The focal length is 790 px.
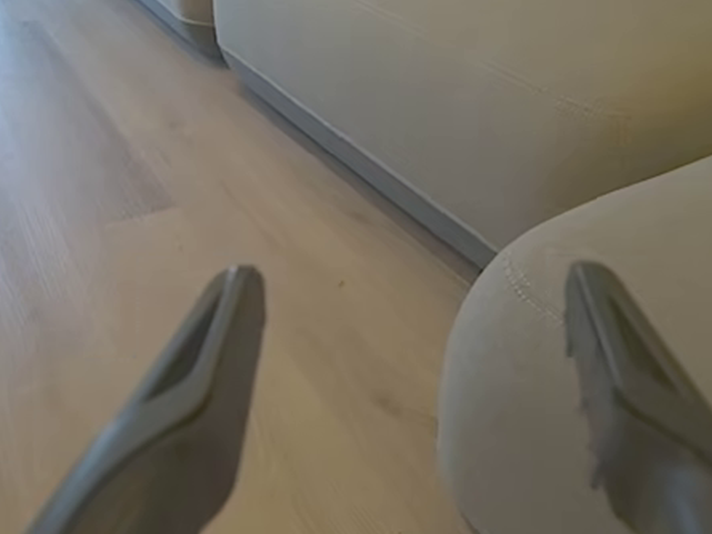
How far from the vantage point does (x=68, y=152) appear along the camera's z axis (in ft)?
4.83

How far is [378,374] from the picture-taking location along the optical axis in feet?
3.07

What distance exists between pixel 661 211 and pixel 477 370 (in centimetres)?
17.9

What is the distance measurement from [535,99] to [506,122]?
4.9 cm

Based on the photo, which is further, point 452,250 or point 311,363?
point 452,250

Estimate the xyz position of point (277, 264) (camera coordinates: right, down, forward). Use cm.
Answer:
(-11.3, -0.5, 113.9)

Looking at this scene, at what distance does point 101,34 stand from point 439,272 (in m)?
1.37

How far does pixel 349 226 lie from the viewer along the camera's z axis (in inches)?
47.58

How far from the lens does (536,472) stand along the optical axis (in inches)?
21.12

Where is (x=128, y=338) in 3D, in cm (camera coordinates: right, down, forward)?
(-28.4, 8.7, 102.5)

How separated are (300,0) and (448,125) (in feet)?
1.45

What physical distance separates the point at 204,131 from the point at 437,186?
2.188 ft

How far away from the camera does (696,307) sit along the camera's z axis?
0.47 metres

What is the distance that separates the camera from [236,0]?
1.47m

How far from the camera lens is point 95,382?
965 millimetres

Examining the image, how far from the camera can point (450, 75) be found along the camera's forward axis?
93.5 centimetres

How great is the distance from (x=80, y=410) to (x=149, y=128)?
2.517 ft

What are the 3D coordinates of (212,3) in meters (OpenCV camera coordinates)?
(-0.321, -0.584, 1.719)

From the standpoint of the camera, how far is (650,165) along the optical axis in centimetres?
77.4
